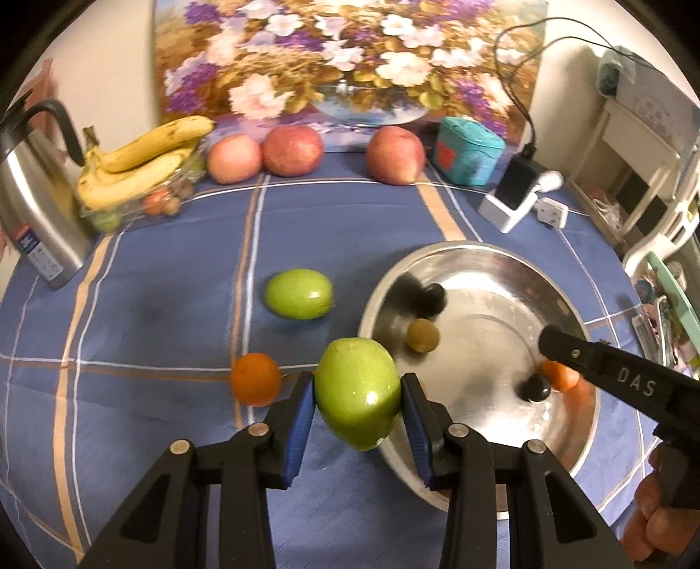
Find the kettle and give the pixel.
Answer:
(30, 205)

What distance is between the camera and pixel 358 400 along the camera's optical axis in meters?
0.10

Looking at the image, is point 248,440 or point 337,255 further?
point 337,255

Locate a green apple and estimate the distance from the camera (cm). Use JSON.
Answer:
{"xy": [356, 394], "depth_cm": 9.7}

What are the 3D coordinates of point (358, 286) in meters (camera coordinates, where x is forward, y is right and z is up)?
(0.226, 0.004, 0.017)

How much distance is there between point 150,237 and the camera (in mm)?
239

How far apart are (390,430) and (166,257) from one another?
0.872 feet

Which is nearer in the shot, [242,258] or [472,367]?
[472,367]

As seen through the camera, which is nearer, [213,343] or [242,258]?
[213,343]

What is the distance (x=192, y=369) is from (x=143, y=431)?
0.234ft

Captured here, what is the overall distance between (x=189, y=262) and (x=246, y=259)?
0.207ft

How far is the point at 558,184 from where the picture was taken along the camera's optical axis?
367 mm

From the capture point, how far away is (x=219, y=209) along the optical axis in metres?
0.27

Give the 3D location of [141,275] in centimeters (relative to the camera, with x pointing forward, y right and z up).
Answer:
(21.3, -22.2, 3.3)

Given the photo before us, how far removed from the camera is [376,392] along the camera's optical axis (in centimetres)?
9.8

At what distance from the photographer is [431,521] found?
137 mm

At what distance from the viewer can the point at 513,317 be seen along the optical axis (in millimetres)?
228

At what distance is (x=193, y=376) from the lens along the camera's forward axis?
17.5 cm

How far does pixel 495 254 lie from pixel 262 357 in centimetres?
22.1

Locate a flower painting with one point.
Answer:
[345, 61]
